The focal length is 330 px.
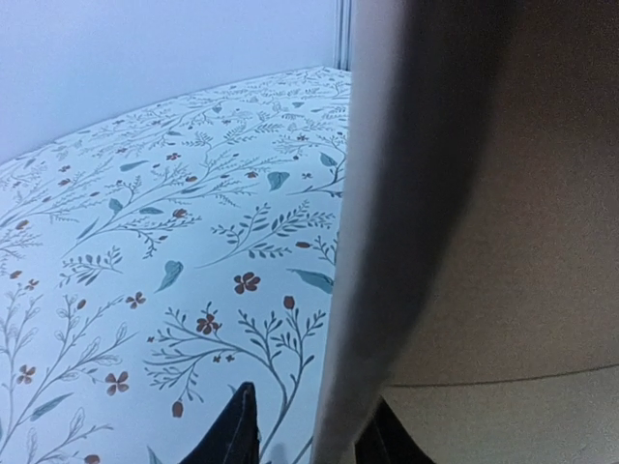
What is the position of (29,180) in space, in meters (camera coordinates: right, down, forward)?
(-0.328, -0.056, 0.293)

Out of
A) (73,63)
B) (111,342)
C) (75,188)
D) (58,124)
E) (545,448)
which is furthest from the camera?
(58,124)

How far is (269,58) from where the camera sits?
0.616 meters

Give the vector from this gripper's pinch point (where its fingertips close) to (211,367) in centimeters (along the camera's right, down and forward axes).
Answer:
(-4.6, 1.5, 5.3)

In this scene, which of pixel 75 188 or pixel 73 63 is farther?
pixel 73 63

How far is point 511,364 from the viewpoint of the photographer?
0.431ft

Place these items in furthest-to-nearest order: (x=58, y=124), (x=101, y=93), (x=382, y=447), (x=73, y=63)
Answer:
(x=101, y=93) → (x=58, y=124) → (x=73, y=63) → (x=382, y=447)

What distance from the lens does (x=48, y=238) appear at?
0.707ft

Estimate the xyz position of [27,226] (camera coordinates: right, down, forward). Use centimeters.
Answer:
(-25.3, -0.1, 22.6)

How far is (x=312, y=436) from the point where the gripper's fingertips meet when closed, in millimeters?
45

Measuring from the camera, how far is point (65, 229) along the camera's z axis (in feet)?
0.738

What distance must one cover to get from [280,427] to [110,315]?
0.380ft

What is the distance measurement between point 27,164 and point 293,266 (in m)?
0.402

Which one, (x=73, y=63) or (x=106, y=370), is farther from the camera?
(x=73, y=63)

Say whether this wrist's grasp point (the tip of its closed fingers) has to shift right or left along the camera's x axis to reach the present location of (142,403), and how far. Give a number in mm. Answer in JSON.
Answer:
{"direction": "left", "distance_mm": 77}

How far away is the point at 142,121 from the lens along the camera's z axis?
42.0 centimetres

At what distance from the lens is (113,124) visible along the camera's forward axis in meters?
0.421

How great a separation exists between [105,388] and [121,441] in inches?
1.18

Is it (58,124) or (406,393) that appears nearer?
(406,393)

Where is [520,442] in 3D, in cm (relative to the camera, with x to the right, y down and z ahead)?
(10.1, 10.2, 11.0)

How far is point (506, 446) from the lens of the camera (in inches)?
4.35

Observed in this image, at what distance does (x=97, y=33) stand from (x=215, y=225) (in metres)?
0.399

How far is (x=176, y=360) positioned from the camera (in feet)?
0.483

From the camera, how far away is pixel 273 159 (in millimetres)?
316

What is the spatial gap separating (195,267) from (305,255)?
0.230 ft

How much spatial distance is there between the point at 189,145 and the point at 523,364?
36.1cm

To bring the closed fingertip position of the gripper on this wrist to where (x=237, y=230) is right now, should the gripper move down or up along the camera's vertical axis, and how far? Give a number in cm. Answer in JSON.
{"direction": "up", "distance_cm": 5.0}
